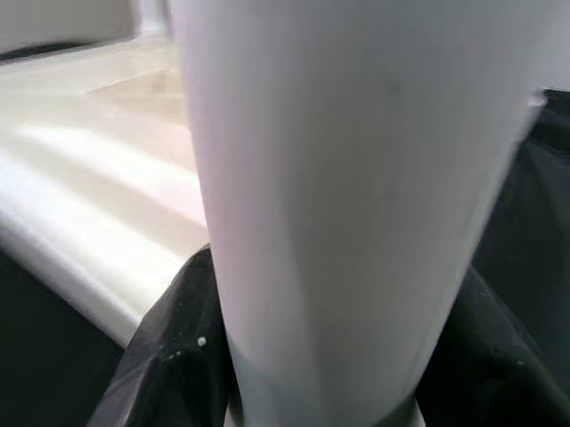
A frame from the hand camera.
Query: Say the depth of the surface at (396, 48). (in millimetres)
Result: Close to 40 millimetres.
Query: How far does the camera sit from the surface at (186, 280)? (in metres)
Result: It's roughly 0.07 metres from the lens.
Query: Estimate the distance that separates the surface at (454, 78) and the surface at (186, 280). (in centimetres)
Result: roughly 5 centimetres
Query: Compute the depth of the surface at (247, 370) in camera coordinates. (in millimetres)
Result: Maybe 61 millimetres.
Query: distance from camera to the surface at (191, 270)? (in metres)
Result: Roughly 0.07 metres.
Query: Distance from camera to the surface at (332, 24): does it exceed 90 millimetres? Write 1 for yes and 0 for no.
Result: 0
